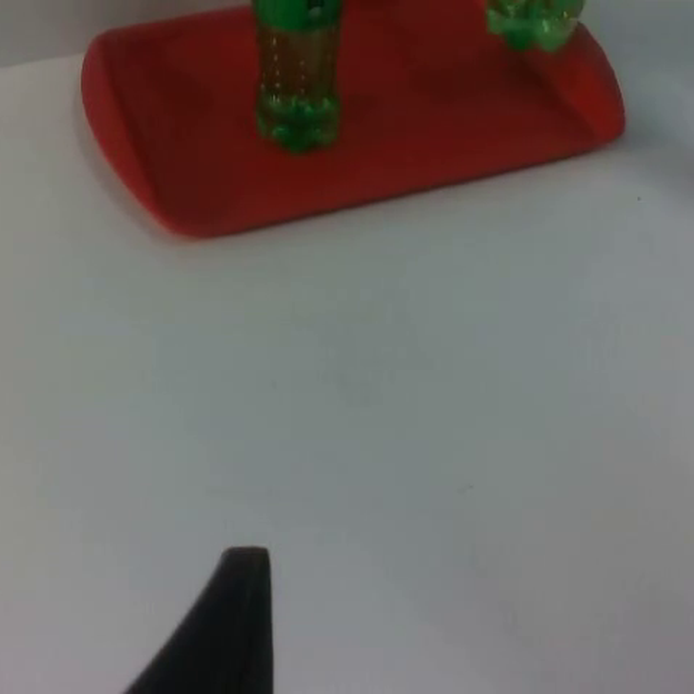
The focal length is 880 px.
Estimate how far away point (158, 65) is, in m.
0.70
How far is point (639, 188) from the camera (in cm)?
62.2
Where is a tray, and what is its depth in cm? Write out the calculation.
Pixel: (407, 159)
Edge pixels: (99, 144), (604, 55)
Size in pixels = sqrt((604 - 99)^2 + (144 - 55)^2) = 513 px
Real size: about 38.5 cm
Distance from the camera = focal length * real size / size in pixels = 880 * 38.5 / 513 = 66.0 cm
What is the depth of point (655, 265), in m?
0.57
